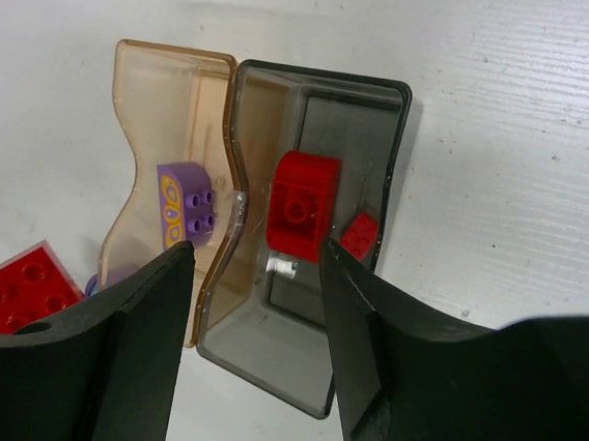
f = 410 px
left or right: which way must the bright red lego @ (25, 290) be moved to line up with the gripper?
(A) left
(B) right
-> B
Would you say my fingertips are to the left of the red block @ (359, 238)?
(A) No
(B) Yes
-> B
Is a 6.8 cm forward movement of the gripper going to overshoot the red block @ (359, 238) with the fingertips?
(A) No
(B) Yes
-> B
